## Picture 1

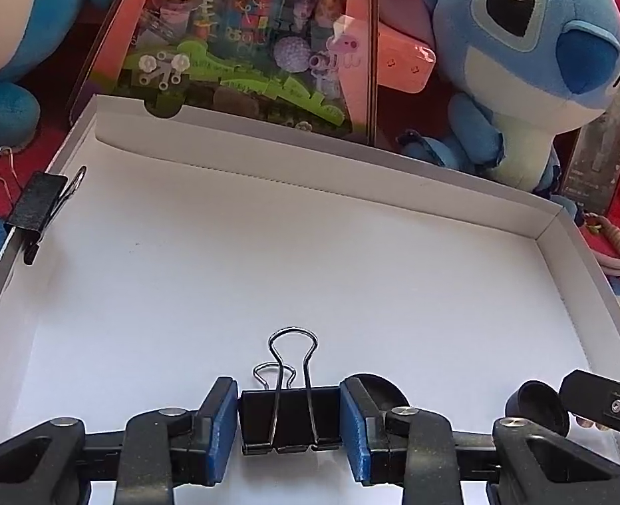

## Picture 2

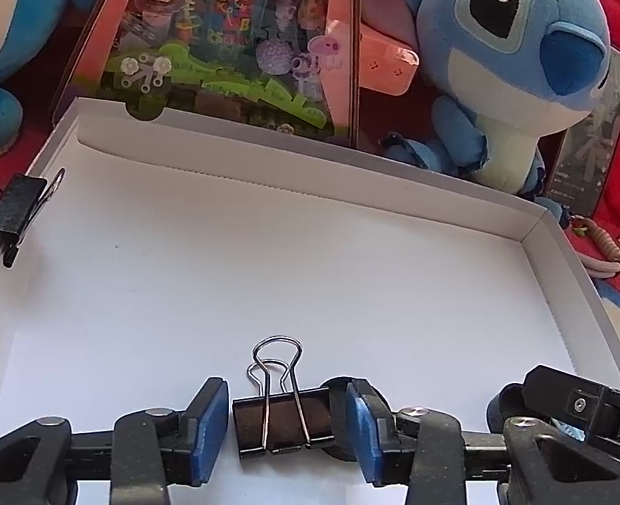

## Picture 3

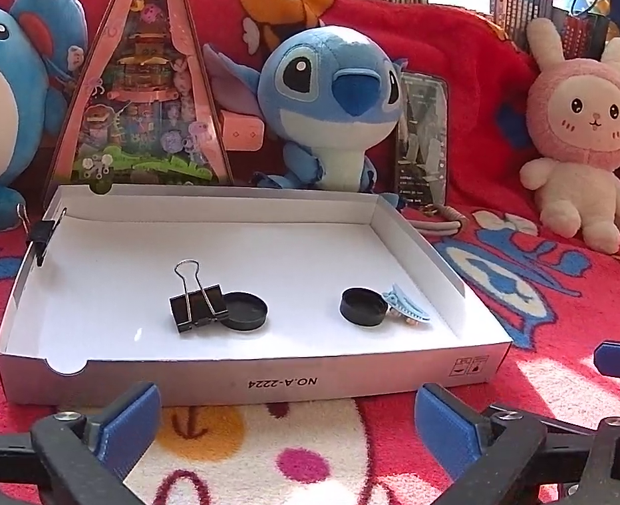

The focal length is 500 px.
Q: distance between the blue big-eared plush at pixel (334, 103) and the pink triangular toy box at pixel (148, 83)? 16.8 cm
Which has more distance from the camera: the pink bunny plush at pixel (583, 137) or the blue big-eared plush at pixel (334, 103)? the pink bunny plush
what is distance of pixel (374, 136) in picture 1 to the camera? 28.0 cm
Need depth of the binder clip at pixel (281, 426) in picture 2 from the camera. 16.2 cm
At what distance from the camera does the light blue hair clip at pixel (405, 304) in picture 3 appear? 35.6 cm
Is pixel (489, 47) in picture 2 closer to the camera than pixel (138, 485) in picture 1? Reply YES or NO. NO
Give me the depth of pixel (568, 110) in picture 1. 27.1 cm
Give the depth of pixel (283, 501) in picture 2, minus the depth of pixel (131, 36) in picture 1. -7.9 cm
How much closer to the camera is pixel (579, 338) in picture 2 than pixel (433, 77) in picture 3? 31.8 cm
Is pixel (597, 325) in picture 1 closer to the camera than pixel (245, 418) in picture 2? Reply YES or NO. NO
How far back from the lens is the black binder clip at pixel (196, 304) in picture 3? 30.4 cm
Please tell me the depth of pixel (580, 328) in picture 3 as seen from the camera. 40.0 cm
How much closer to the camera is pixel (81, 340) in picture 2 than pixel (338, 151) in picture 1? 10.0 cm
